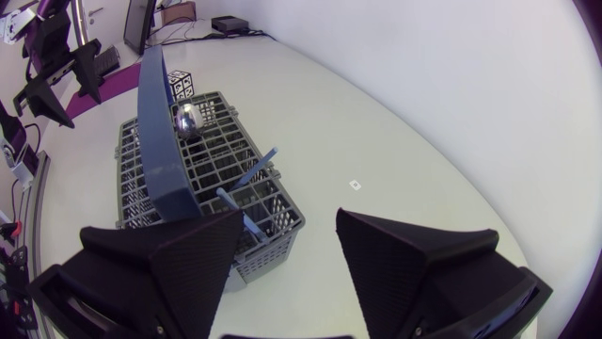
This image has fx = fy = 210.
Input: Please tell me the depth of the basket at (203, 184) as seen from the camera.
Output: 7.0 in
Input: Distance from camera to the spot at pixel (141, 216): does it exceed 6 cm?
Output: yes
